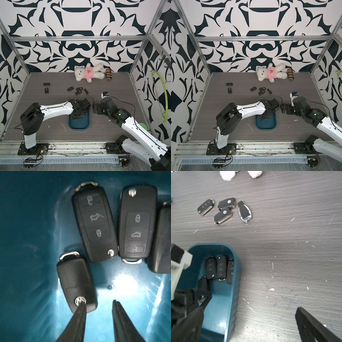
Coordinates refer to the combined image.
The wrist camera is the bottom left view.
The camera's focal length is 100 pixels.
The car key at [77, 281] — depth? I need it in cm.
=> 9.6 cm.
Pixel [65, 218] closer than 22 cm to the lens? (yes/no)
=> yes
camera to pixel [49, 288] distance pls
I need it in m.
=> Maybe 0.111 m.
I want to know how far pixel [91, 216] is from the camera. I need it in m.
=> It's roughly 0.078 m from the lens.
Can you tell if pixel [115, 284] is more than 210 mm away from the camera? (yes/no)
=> no
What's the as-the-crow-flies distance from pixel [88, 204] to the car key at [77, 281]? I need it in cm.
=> 6.7 cm
